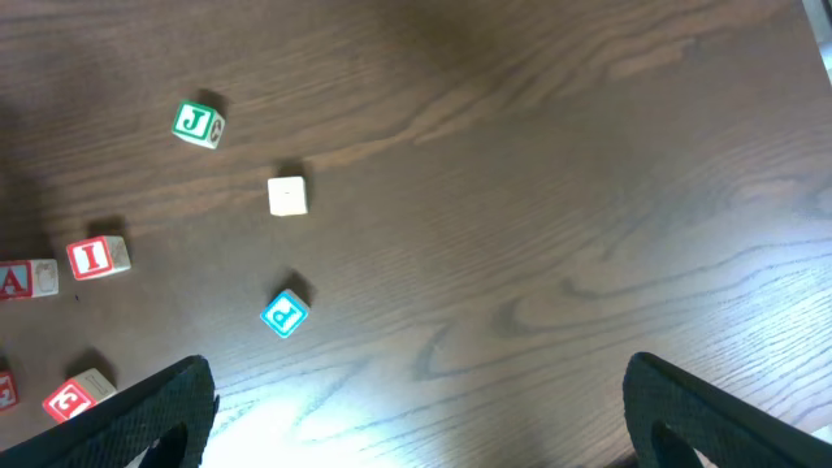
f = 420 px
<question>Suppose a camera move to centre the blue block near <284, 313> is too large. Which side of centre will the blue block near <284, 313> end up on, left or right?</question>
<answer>Right.</answer>
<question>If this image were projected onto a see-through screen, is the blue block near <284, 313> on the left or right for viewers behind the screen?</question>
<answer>Right.</answer>
